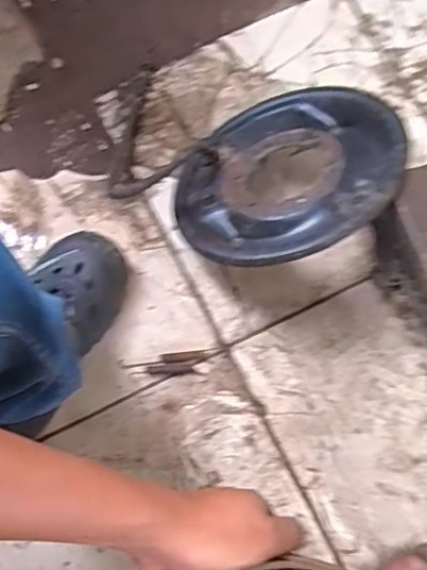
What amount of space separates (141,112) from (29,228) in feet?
0.74

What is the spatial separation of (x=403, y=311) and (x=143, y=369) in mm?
341

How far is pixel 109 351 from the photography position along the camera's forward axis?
737 mm

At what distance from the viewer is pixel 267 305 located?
30.93 inches

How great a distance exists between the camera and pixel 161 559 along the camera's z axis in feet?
1.08

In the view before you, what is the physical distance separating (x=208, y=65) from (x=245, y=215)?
284 millimetres

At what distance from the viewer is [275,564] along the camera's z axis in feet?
1.12

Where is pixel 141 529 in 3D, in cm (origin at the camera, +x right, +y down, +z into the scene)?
(-4.0, 13.6, 31.4)

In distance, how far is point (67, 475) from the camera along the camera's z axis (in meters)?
0.30

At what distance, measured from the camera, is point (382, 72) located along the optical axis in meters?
0.92

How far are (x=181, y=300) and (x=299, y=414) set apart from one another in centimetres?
20.6

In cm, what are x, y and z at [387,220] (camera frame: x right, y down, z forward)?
(18.1, -6.0, 66.7)

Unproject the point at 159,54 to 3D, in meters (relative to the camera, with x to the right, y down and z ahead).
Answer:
(-0.078, -0.306, 0.898)

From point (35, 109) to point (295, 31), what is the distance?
1.255 feet

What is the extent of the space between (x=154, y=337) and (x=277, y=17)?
0.50m

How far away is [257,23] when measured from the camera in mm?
933

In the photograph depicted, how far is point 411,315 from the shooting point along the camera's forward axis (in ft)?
2.60

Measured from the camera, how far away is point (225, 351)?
0.76 meters
